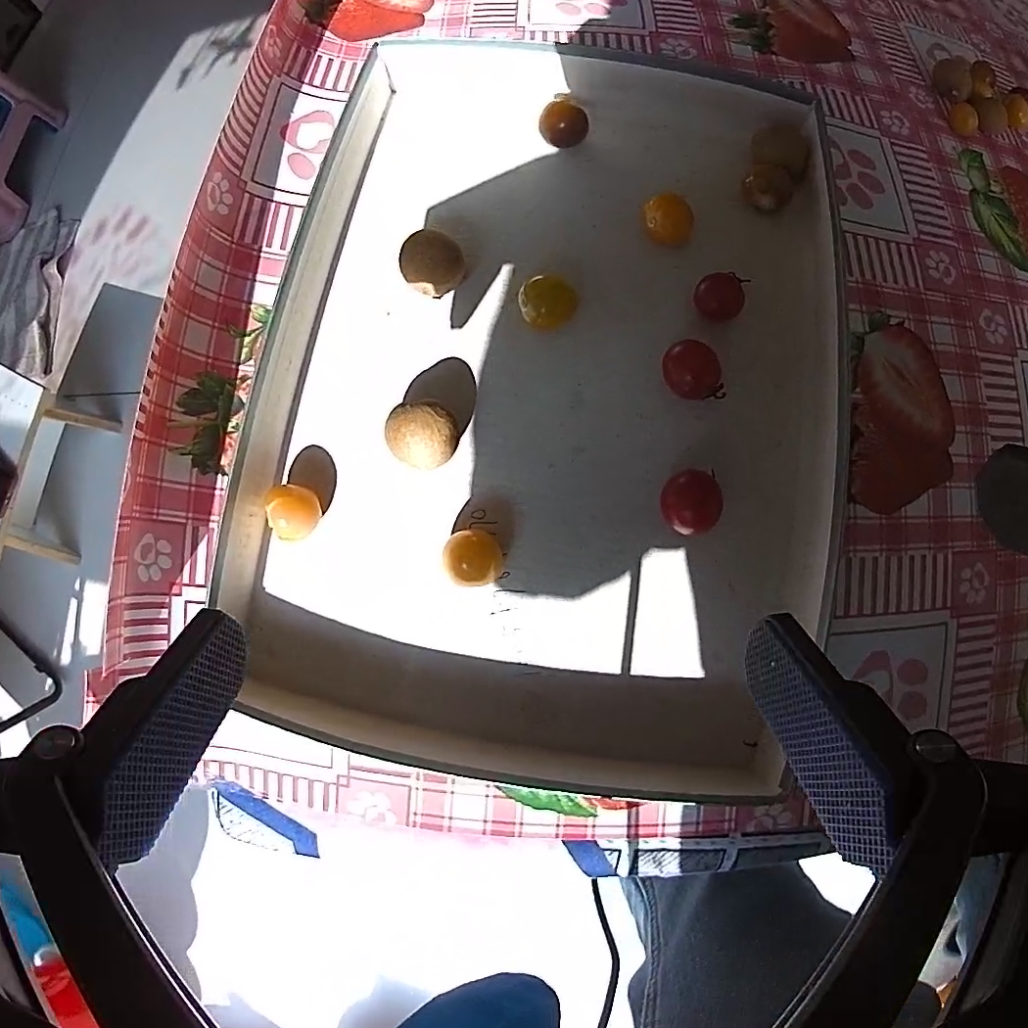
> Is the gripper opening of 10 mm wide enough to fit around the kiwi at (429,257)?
no
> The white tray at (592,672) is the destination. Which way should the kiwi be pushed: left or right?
right
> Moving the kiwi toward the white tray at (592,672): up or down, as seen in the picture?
down
